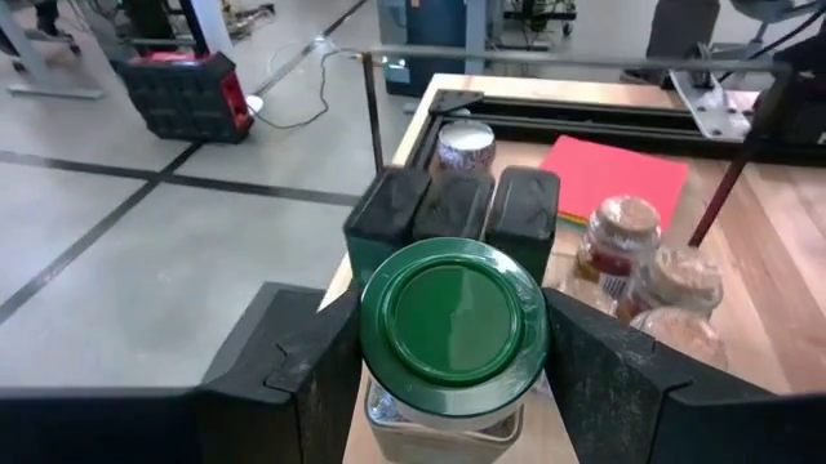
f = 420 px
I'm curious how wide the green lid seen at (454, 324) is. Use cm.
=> 4.1 cm
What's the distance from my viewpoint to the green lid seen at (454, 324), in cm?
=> 9.4 cm
